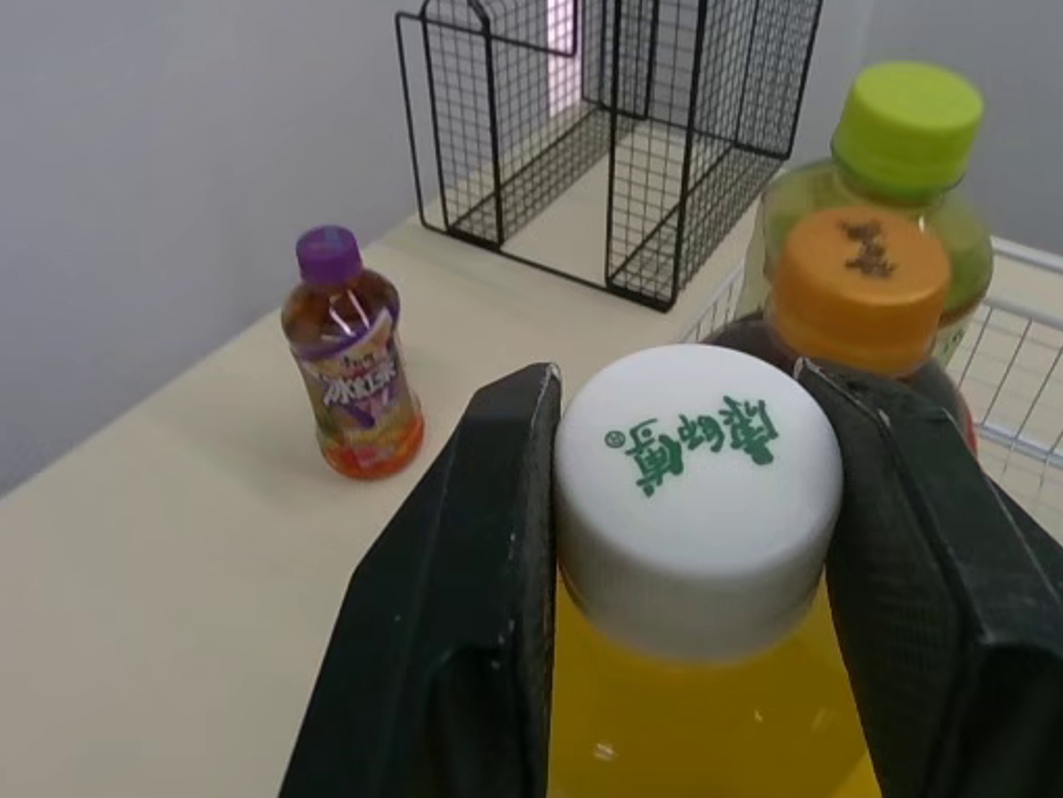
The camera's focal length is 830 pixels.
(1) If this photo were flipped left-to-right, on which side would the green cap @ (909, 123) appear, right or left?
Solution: left
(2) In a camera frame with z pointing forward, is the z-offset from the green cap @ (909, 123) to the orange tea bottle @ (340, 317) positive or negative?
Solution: positive
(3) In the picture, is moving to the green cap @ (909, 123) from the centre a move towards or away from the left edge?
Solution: away from
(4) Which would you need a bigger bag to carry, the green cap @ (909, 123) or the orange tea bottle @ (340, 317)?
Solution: the orange tea bottle
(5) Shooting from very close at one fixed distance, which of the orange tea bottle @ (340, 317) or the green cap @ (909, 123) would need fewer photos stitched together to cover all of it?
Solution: the green cap
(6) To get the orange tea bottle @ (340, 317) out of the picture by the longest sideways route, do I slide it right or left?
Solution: right
